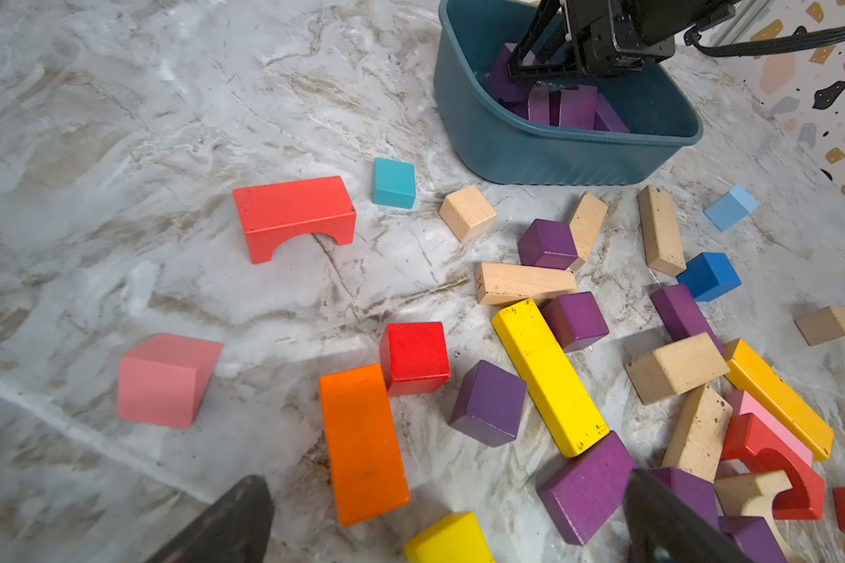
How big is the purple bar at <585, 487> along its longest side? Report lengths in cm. 5.8 cm
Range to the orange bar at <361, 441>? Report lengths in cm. 15.3 cm
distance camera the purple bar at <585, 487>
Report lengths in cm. 18.9 cm
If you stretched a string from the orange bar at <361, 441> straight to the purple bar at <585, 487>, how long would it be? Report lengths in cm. 12.3 cm
